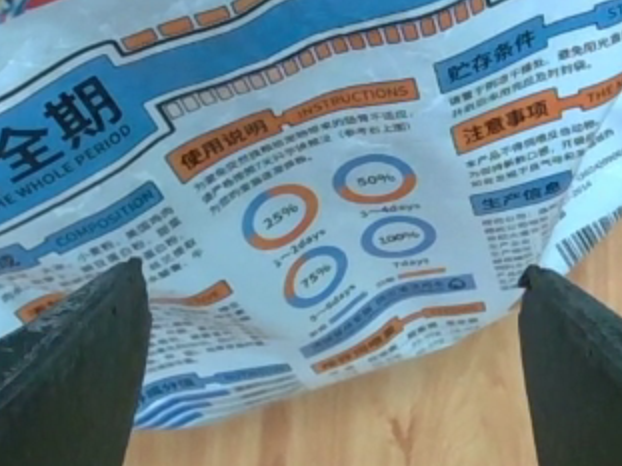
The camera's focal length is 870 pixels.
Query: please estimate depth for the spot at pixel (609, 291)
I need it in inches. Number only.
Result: 16.4
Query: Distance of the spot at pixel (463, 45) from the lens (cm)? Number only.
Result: 21.4
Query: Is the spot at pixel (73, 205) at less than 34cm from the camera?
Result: yes
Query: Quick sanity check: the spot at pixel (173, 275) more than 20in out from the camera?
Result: no
